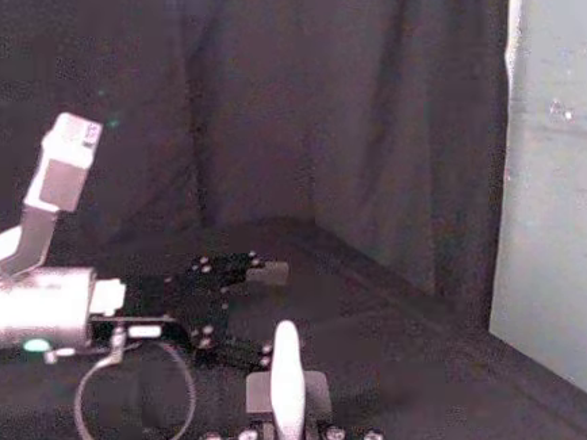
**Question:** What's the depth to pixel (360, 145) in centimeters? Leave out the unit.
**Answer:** 89.2

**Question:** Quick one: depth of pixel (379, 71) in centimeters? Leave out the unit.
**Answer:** 84.7

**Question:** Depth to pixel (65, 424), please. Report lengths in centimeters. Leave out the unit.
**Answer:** 44.2

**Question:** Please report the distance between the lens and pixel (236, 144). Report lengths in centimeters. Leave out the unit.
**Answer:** 85.1

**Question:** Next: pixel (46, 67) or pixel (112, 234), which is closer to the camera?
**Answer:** pixel (46, 67)

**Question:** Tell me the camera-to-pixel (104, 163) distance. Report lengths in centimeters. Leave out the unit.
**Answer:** 78.4

